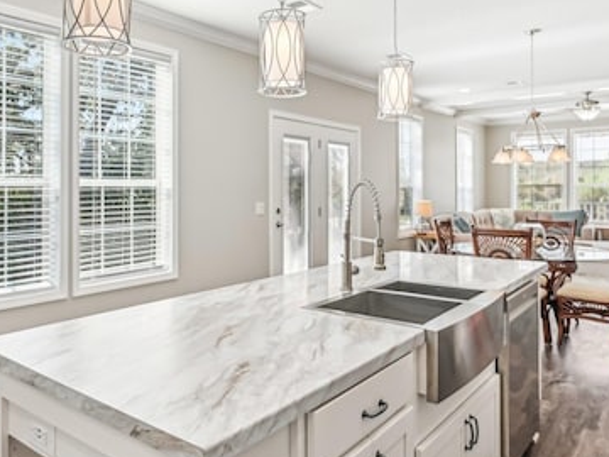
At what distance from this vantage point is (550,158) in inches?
275

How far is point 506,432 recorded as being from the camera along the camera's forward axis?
2.51 m

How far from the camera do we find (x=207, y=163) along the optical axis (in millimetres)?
4356

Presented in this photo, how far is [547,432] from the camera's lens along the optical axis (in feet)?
10.3

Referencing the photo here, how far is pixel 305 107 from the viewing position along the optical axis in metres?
5.60

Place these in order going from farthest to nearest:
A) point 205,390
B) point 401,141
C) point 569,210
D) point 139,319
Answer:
1. point 569,210
2. point 401,141
3. point 139,319
4. point 205,390

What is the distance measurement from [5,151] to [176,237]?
4.90ft

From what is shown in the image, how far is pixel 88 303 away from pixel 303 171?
283 centimetres

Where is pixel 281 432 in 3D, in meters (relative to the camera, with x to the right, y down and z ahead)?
(-0.06, 0.43, 1.15)

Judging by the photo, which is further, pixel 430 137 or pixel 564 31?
pixel 430 137

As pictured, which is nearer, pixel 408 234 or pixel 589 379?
pixel 589 379

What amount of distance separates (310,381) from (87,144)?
109 inches

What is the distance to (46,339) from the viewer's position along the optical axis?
146 cm

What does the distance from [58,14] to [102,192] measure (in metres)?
1.21

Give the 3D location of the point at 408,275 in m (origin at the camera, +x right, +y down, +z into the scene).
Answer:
(0.48, 0.22, 2.68)

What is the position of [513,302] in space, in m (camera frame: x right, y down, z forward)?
(0.87, 0.31, 2.46)

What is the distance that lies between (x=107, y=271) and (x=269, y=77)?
2.14 m

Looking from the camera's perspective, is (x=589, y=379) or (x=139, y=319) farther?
(x=589, y=379)

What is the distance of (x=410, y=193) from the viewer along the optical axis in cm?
812

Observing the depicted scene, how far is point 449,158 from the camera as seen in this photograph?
937 cm

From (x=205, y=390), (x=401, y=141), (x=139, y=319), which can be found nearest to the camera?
(x=205, y=390)

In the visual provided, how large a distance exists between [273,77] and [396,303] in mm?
1073

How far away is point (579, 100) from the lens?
337 inches
